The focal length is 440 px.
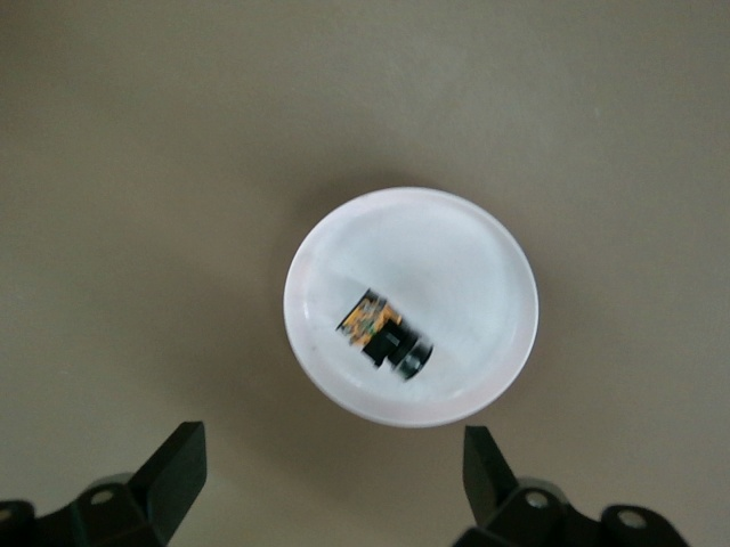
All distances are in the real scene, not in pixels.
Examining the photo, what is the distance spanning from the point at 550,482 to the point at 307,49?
383mm

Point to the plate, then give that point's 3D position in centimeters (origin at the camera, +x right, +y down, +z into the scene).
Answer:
(456,251), at (6.3, -1.7, 31.5)

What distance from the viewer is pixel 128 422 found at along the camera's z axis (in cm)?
40.5

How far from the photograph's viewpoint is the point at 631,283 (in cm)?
31.1

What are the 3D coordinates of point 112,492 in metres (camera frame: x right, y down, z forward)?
(-0.063, 0.054, 0.107)

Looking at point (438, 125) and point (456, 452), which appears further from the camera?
point (456, 452)

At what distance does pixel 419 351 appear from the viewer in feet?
1.037

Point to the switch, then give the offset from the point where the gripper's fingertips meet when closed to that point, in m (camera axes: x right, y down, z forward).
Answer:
(386, 332), offset (0.024, -0.020, 0.148)

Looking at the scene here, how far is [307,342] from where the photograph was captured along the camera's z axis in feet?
1.136

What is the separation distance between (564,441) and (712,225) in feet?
0.628

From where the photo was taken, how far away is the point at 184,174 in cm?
33.5

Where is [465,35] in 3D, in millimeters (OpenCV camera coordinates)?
(63, -155, 284)

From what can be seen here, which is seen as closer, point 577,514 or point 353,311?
point 577,514

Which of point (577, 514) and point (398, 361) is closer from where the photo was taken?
point (577, 514)

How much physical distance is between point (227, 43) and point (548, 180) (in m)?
0.241

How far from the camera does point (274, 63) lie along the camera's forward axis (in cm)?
30.5

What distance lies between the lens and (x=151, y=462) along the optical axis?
12.2 cm

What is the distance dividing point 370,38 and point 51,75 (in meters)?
0.242

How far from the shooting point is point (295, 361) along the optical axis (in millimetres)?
365
